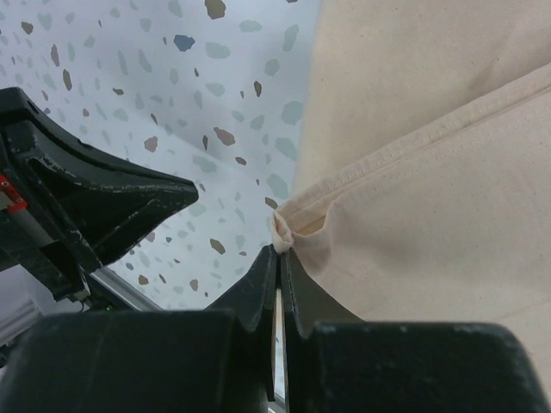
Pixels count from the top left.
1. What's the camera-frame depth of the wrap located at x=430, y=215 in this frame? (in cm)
The depth is 17.8cm.
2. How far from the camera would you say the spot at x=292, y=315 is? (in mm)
Estimated at 75mm.
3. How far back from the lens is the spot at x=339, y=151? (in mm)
Roughly 193mm.
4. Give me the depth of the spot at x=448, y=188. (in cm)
I'd estimate 17.0cm.
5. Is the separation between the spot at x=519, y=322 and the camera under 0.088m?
No
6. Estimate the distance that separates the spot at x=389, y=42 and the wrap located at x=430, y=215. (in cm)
They're about 8.9cm apart.
